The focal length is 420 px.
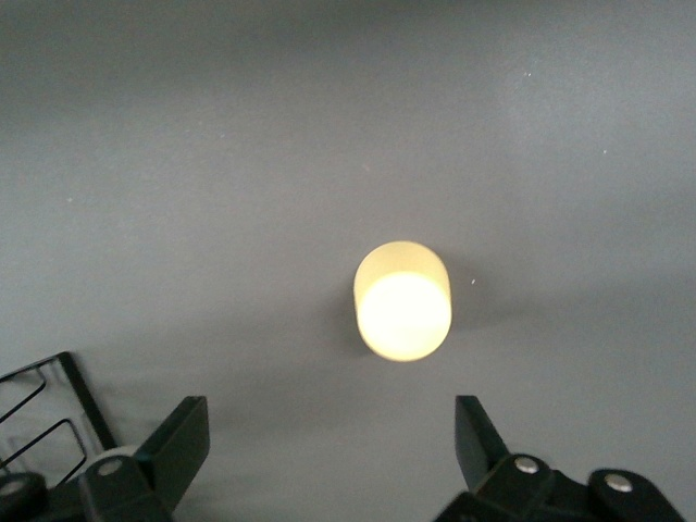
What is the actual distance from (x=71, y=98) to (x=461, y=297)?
349 millimetres

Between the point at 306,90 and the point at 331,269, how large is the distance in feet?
0.456

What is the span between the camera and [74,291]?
35.9cm

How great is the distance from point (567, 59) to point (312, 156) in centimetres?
19.9

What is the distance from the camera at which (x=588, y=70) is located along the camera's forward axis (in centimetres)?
30.3

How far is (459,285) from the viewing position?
1.104 ft

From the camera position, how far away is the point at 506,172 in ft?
1.047

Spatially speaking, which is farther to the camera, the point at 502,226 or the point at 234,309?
the point at 234,309

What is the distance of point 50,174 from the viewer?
0.343 meters

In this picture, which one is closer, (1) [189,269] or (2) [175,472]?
(2) [175,472]

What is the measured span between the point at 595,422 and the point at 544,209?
18.5 cm

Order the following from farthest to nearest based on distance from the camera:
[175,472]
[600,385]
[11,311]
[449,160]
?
[11,311] → [600,385] → [449,160] → [175,472]

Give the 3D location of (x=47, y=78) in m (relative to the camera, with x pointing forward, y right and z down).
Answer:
(0.330, -0.240, -0.146)

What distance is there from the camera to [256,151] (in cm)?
32.9

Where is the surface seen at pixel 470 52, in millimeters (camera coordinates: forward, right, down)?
(306, 88, -154)

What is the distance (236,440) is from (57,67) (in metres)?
0.341

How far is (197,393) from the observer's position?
36.8 cm

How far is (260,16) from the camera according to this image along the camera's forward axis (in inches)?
12.27

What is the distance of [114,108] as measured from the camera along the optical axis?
330mm

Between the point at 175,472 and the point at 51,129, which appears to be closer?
the point at 175,472

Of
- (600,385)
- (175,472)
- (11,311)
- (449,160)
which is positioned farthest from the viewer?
(11,311)

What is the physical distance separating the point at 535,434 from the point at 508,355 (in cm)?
7.6

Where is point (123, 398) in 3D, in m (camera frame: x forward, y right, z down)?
(0.374, -0.204, 0.122)
